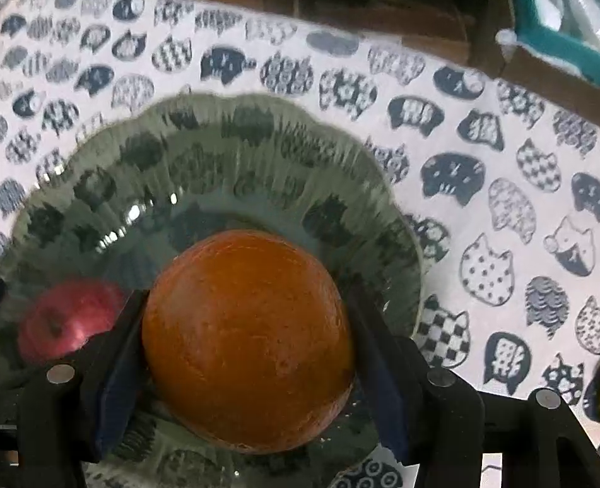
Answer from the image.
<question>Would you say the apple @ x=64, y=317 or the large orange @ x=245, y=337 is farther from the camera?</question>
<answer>apple</answer>
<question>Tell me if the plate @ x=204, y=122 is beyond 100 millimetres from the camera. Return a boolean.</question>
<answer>true</answer>
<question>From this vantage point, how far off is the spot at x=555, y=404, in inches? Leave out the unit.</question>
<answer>2.7</answer>
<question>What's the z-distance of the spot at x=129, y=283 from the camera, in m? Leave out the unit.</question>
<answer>0.234</answer>
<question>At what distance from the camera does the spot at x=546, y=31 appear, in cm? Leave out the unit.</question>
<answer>31.4</answer>
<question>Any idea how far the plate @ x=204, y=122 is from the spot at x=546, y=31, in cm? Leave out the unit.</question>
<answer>37.4</answer>
